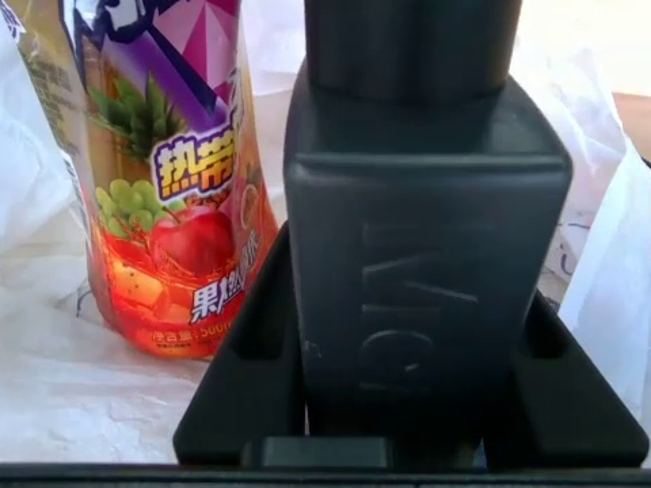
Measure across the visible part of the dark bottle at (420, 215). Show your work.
Real span ≈ 3.4 cm
Endpoints: (288, 215), (559, 215)
Span in the image = 559 - 288 = 271 px
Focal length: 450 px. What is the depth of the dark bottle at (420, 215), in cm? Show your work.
Depth = focal length × real span / span in the image = 450 × 3.4 / 271 = 5.6 cm
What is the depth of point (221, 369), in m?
0.078
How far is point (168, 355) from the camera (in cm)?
13.9
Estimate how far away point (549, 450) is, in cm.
6.5
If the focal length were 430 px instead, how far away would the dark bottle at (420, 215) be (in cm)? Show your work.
Depth = focal length × real span / span in the image = 430 × 3.4 / 271 = 5.4 cm
